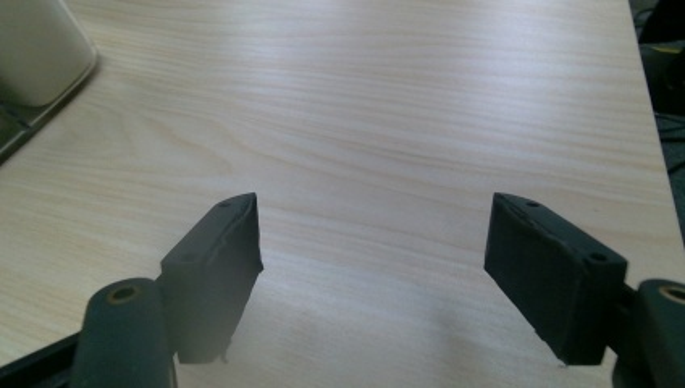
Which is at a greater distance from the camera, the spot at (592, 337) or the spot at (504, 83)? spot at (504, 83)
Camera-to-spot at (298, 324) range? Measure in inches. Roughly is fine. 5
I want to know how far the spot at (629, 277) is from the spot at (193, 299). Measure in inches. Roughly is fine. 6
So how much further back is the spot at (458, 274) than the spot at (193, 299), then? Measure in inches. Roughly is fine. 3
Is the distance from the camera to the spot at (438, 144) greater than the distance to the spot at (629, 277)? Yes.
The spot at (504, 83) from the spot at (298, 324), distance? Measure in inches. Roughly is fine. 7
